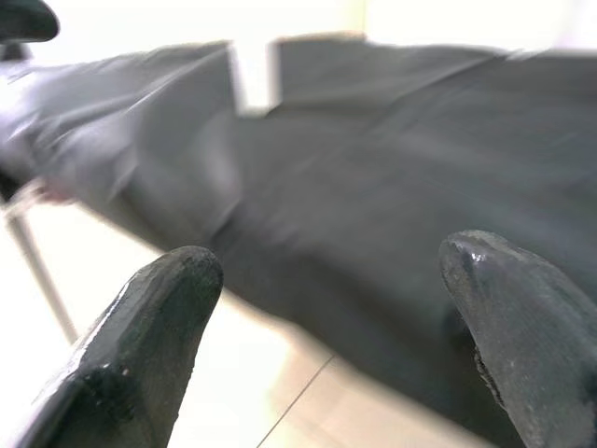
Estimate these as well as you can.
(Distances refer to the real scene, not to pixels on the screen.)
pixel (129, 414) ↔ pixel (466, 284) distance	7.4 centimeters.
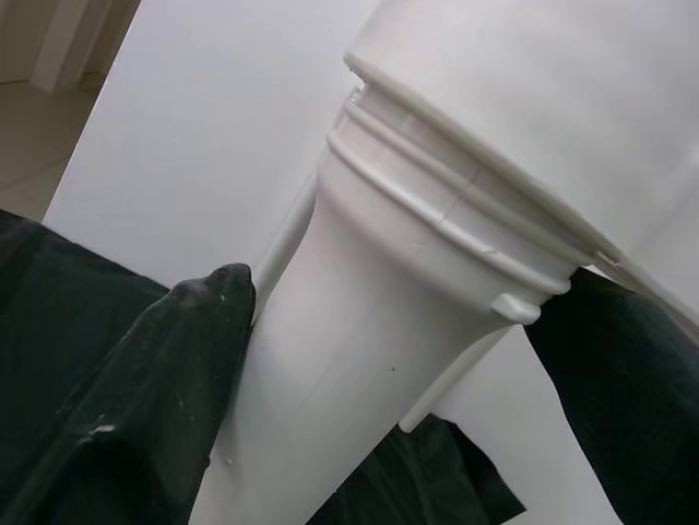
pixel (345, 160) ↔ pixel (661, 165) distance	4.3 centimeters.
